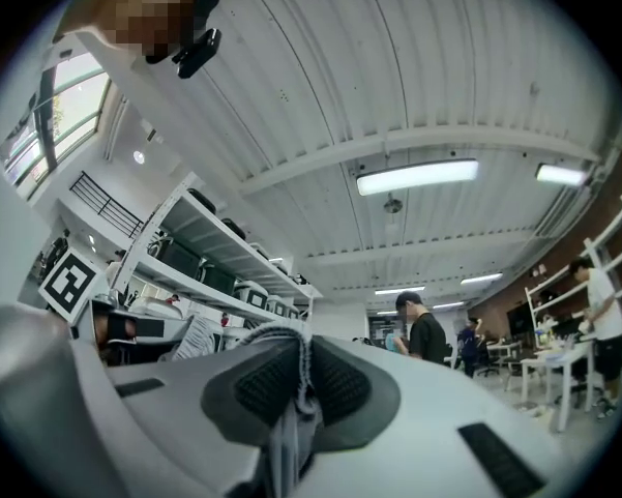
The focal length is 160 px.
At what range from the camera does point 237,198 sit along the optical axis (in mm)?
1791

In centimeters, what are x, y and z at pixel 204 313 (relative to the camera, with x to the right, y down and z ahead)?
(-355.5, 212.0, 434.7)

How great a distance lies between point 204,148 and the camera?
1.344m

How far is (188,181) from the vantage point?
753mm

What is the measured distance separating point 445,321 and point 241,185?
7091 mm

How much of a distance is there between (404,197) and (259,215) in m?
1.945

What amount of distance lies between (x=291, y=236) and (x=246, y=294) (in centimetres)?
170.1

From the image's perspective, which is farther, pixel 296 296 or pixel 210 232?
pixel 296 296

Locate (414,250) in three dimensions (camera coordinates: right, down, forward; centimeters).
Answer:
(184.7, 0.6, 250.9)

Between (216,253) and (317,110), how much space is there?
5.212 ft

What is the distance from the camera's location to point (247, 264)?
1.421m

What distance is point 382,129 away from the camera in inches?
47.35

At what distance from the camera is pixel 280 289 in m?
1.971

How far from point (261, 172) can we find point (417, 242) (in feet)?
9.076

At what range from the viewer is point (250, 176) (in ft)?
5.913

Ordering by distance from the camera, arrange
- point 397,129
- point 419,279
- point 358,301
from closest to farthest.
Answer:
point 397,129 < point 419,279 < point 358,301

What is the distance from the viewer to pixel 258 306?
4.411ft

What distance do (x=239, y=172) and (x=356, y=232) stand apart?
1938 mm

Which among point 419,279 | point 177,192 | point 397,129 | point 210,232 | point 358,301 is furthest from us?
point 358,301

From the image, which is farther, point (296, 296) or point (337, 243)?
point (337, 243)

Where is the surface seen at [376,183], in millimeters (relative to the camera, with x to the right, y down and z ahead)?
(602, -605, 1335)

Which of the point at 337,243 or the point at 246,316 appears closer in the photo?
the point at 246,316

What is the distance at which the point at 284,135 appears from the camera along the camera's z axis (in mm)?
1368
